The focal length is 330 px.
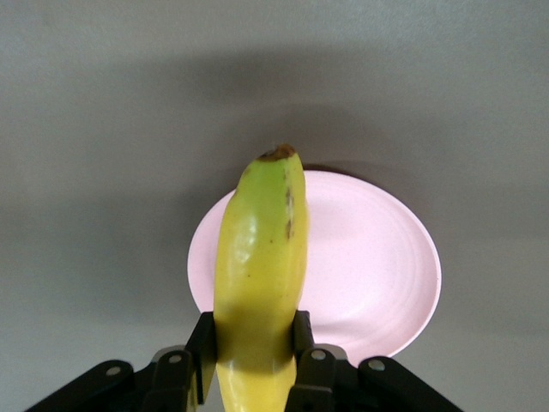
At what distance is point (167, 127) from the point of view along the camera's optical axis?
24.7cm

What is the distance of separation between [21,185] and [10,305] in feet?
0.528

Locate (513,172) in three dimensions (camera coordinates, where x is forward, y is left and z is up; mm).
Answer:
(228, -164, 24)

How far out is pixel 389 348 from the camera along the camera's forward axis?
11.06 inches

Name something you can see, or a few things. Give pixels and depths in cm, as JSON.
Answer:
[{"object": "pink plate", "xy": [369, 267], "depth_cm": 26.8}, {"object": "banana", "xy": [262, 275], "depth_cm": 12.8}]

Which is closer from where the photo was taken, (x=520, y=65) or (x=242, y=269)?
(x=242, y=269)

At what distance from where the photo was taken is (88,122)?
9.98 inches

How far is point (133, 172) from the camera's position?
268 mm

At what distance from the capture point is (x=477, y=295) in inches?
10.86

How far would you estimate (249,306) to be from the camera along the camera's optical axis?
13.2cm

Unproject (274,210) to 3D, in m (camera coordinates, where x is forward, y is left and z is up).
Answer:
(0.125, 0.001, -0.001)

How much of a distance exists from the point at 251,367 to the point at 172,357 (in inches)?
1.46

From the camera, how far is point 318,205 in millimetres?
249

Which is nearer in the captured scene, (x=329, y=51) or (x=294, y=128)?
(x=329, y=51)

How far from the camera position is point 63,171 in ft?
0.907

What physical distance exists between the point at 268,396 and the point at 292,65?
0.623 ft

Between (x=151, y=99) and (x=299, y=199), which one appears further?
(x=151, y=99)

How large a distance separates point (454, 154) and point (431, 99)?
0.137 ft
